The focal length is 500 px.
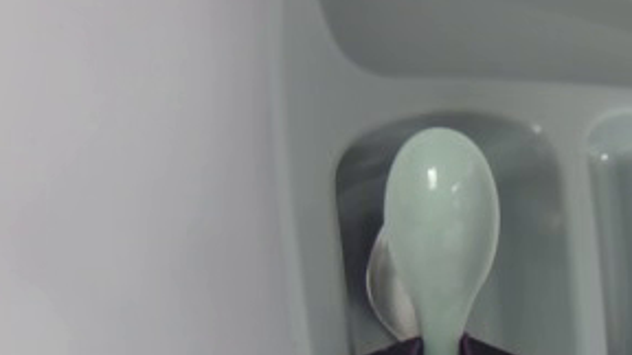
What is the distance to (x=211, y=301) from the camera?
0.433 ft

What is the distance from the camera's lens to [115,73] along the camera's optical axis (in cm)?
13.6

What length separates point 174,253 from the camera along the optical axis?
5.20 inches

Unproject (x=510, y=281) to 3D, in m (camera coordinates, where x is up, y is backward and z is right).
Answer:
(-0.029, -0.129, 0.054)

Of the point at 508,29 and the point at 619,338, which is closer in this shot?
the point at 619,338

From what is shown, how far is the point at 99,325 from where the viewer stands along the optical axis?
124mm

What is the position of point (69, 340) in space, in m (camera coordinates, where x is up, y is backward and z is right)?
(-0.042, -0.122, -0.071)

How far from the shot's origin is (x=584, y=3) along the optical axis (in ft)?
0.58

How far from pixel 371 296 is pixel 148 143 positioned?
75 millimetres

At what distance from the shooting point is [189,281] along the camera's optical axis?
13.2 cm

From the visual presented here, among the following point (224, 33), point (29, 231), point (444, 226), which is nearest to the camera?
point (444, 226)

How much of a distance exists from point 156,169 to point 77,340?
5.2cm

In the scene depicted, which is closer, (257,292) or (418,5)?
(257,292)

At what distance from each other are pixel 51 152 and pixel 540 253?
138mm

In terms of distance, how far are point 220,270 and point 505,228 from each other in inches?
3.14

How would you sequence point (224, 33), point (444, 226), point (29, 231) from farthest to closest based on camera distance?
point (224, 33)
point (29, 231)
point (444, 226)

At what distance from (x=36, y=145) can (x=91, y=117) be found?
19 mm

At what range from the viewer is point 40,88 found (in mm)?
130

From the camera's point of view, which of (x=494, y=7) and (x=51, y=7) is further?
(x=494, y=7)

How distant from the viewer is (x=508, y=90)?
116mm

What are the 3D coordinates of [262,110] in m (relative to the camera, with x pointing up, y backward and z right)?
(0.019, -0.143, -0.016)

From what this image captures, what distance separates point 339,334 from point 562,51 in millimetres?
137

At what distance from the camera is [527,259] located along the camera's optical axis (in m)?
0.12
